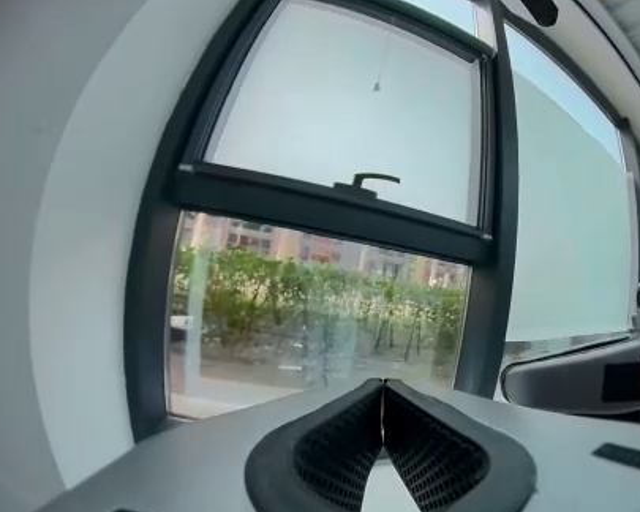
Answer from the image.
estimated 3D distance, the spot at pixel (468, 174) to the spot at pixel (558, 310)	757mm.
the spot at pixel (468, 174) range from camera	650mm.
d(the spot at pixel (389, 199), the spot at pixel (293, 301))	380mm.
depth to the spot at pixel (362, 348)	658mm.
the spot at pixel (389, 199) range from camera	619mm.
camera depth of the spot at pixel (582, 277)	713mm.
